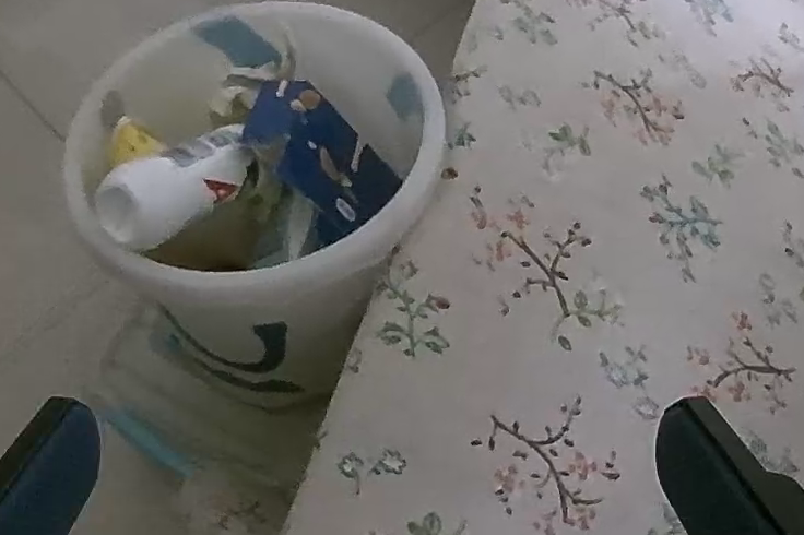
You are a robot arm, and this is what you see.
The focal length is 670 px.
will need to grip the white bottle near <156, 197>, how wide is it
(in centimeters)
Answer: 3.2 cm
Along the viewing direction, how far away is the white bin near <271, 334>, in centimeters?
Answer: 31.5 cm
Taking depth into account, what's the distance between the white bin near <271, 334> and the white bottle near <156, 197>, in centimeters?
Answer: 9.1 cm
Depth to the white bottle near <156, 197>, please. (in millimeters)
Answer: 266 mm
